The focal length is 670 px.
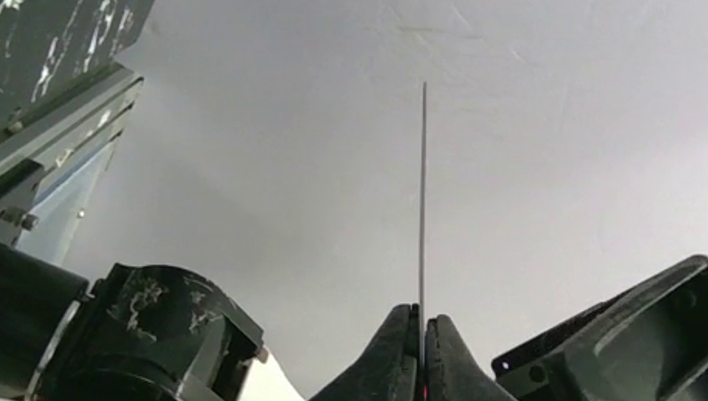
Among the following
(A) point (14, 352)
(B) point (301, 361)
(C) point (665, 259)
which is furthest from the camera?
(B) point (301, 361)

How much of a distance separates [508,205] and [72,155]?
0.367 m

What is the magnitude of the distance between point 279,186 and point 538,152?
23.8cm

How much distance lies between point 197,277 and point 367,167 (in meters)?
0.283

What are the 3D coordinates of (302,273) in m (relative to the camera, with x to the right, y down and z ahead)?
(-0.048, 0.071, 0.658)

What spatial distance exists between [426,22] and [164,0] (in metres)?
0.211

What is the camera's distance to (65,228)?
0.605m

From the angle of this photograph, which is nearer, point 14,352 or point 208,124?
point 14,352

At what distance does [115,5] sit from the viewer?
433 mm

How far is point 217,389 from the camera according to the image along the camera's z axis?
13.32 inches

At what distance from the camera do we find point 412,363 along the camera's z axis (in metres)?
0.106

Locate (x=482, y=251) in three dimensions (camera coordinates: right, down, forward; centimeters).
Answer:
(12.5, 5.0, 64.0)

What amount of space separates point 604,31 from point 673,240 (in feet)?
0.717

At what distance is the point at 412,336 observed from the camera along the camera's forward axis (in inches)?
4.74

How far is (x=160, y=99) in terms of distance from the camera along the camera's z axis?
1.968 ft

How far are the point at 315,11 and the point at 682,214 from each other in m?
0.388

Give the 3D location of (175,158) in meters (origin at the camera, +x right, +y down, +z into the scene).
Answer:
(-0.156, -0.036, 0.619)

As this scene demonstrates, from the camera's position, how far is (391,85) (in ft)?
1.914

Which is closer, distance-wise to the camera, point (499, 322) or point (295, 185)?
point (295, 185)

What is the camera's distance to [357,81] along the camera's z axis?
1.913 feet

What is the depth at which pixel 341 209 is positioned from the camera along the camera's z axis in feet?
2.070

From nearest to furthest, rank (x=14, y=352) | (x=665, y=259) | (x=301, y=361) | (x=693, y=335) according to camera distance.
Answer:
1. (x=693, y=335)
2. (x=14, y=352)
3. (x=665, y=259)
4. (x=301, y=361)

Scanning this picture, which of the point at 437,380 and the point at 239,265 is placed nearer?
the point at 437,380
